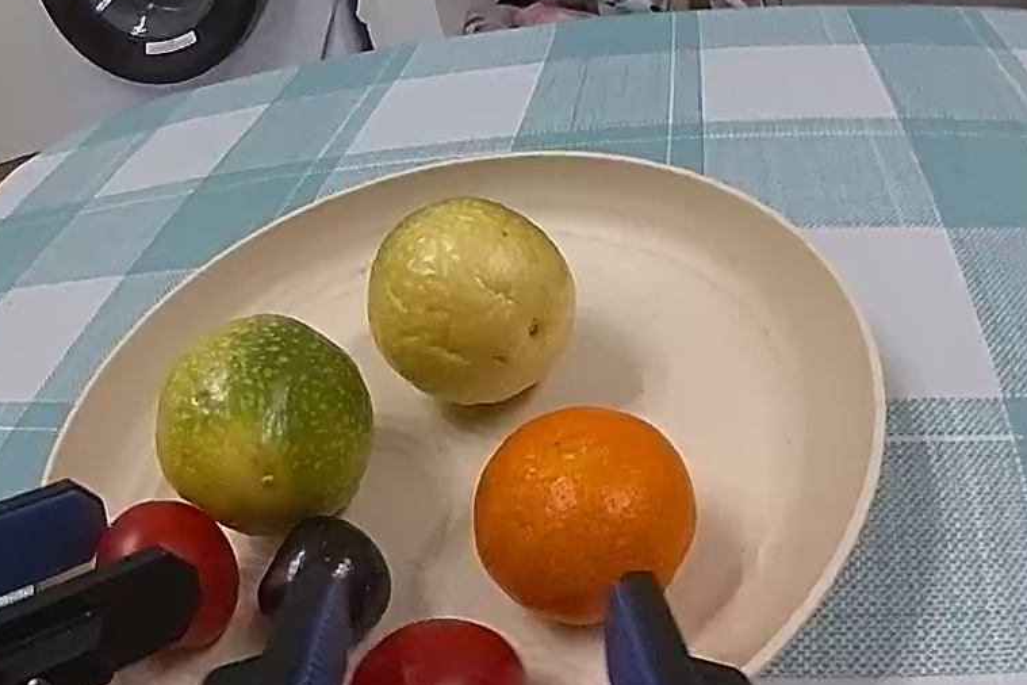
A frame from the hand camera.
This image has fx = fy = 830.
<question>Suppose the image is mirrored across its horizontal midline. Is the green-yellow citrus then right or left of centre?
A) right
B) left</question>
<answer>B</answer>
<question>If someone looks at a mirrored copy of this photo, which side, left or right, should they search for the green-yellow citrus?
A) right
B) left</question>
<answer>A</answer>
